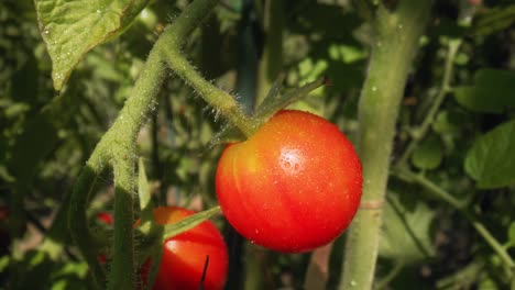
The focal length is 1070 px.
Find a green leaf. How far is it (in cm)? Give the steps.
Position in the image: (406, 232)
Edges: (392, 192), (411, 263)
Apparent span = sqrt((411 - 392)^2 + (263 - 192)^2) = 73 px
Physical span: about 3.0 cm
Depth = focal length * physical span / apparent span = 1070 * 3.0 / 73 = 44.0 cm
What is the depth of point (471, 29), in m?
0.420
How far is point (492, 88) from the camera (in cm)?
39.3
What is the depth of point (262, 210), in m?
0.297
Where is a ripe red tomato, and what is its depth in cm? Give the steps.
Position in the image: (291, 182)
Edges: (221, 208), (358, 158)
Apparent span = sqrt((358 - 221)^2 + (208 - 158)^2) = 146 px
Physical span: about 4.0 cm
Depth = focal length * physical span / apparent span = 1070 * 4.0 / 146 = 29.3 cm
